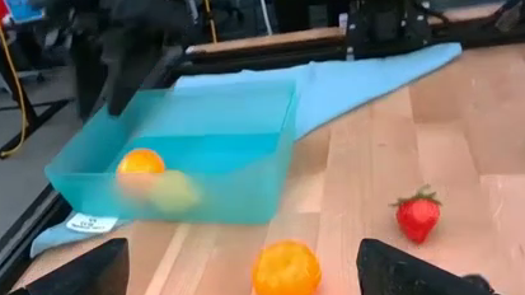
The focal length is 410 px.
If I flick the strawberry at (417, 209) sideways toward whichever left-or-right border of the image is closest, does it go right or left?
right
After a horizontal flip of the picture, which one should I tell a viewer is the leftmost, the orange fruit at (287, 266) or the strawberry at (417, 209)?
the strawberry
